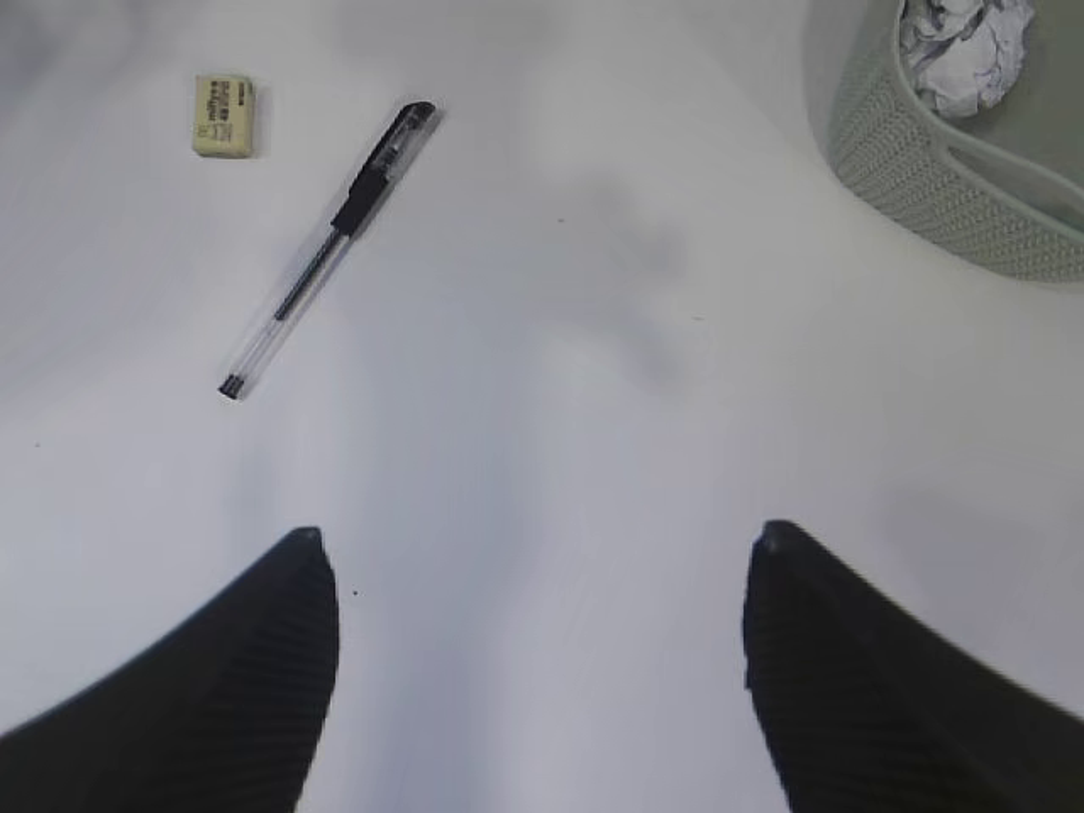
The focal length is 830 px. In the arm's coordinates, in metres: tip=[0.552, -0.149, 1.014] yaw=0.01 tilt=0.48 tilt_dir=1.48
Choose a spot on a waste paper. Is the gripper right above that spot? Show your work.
Waste paper: at (964, 41)
Spot straight below the gripper: (496, 459)
Gap right in the picture ≈ 0.188 m
Gap up in the picture ≈ 0.169 m
Picture right, in the arm's axes = (cos(yaw), sin(yaw)) = (cos(0.01), sin(0.01)) = (1.000, 0.010)
Picture up, in the arm's axes = (-sin(yaw), cos(yaw)) = (-0.010, 1.000)
Move = gap right × picture right + gap up × picture up = 0.188 × (1.000, 0.010) + 0.169 × (-0.010, 1.000) = (0.186, 0.171) m
Target = tip + move = (0.552, -0.149) + (0.186, 0.171) = (0.738, 0.022) m
Distance to move = √(0.186² + 0.171²) = 0.253 m
Lined up (within 0.02 m)? 0.253 ≥ 0.02, so no
